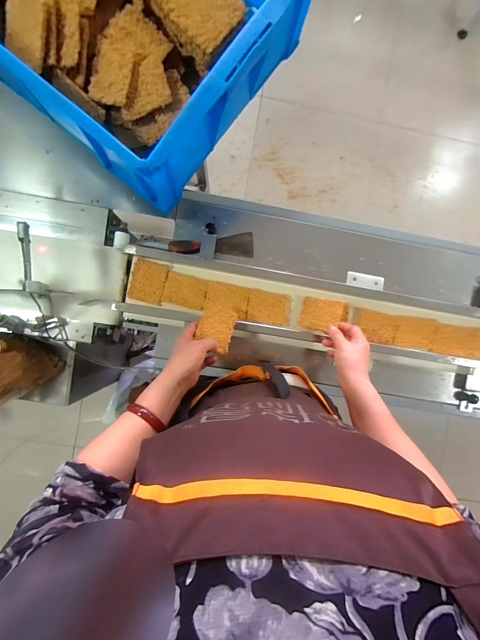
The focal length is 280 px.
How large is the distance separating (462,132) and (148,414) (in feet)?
6.608

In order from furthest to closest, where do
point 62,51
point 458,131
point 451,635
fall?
1. point 458,131
2. point 62,51
3. point 451,635

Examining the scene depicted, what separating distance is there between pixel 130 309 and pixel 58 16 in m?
0.452

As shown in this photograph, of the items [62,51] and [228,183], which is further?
[228,183]

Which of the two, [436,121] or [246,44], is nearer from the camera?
[246,44]

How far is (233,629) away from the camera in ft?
0.427

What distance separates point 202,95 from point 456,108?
1.800m

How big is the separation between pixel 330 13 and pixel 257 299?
1.529 metres

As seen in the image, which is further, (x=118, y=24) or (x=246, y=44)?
(x=118, y=24)

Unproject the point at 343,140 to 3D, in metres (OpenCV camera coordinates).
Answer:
(0.475, -0.815, 1.343)

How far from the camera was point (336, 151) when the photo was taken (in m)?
1.354

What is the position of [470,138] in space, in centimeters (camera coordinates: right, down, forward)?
(118.7, -92.9, 149.9)

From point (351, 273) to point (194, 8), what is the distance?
1.659 feet

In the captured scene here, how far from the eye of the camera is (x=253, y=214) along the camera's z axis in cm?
63.0

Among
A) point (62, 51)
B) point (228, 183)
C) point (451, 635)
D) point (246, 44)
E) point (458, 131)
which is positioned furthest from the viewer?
point (458, 131)

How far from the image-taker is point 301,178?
4.519ft

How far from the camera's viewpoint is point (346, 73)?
4.808ft

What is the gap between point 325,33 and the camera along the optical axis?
1.368m

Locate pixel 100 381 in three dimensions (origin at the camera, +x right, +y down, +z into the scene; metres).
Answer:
(-0.445, 0.200, 0.901)

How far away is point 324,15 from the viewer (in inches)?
52.18

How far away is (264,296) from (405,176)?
1.224m

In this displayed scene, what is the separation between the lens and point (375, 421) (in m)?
0.438

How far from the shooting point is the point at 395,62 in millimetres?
1457
